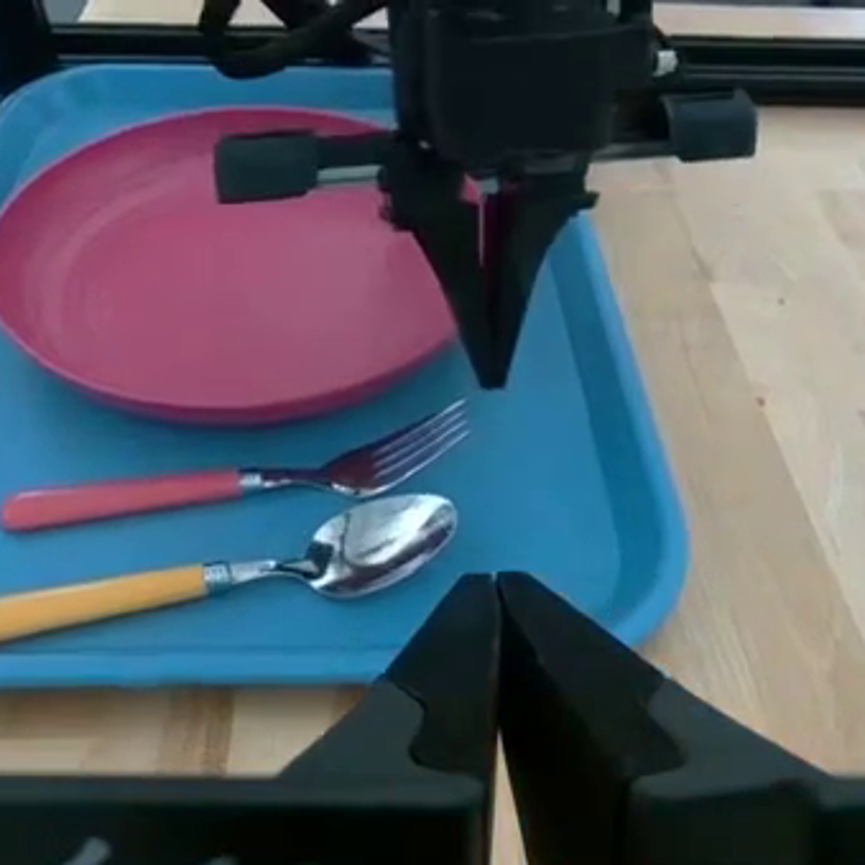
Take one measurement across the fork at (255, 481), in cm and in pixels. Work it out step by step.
Physical span ~ 18.4 cm
Endpoints: (21, 530), (464, 438)
Span in pixels = sqrt((464 - 21)**2 + (530 - 438)**2) = 452 px
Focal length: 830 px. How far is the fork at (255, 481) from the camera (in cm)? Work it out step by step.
Depth = focal length * physical span / span in pixels = 830 * 18.4 / 452 = 33.8 cm
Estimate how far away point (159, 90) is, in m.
0.55
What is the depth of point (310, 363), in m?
0.38
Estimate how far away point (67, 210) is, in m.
0.43
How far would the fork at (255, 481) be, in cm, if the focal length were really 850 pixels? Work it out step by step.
Depth = focal length * physical span / span in pixels = 850 * 18.4 / 452 = 34.6 cm
